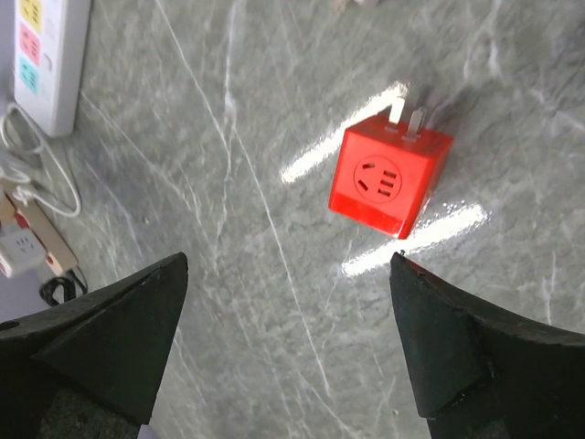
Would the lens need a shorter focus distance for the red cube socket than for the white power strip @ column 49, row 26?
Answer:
yes
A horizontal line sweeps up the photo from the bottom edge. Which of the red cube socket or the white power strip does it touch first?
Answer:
the red cube socket
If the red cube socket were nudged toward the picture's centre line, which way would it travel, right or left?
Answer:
left
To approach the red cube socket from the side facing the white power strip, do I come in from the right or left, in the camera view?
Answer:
left
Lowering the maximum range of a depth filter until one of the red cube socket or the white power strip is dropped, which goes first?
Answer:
the white power strip
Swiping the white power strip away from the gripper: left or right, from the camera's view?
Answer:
left
